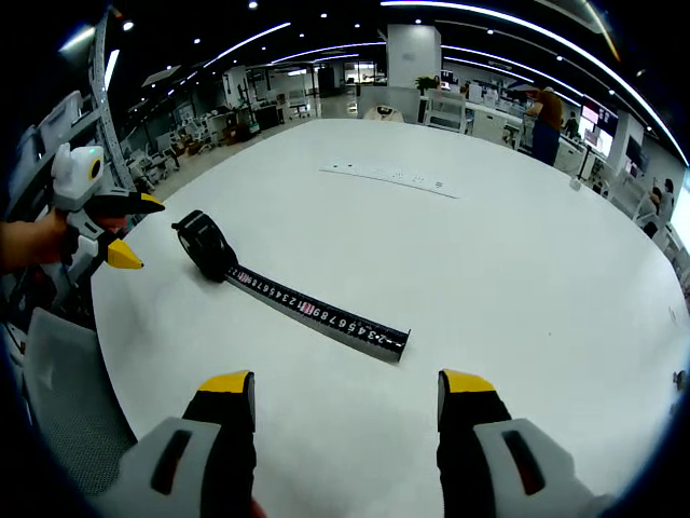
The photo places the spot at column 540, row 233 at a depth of 30.4 cm.
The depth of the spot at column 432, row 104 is 219.4 cm.
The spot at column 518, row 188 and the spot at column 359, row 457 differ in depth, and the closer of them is the spot at column 359, row 457.
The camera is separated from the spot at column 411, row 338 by 20.8 cm.
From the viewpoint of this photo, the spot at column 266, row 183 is 45.9 cm away.
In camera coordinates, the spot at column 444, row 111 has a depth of 218.0 cm.
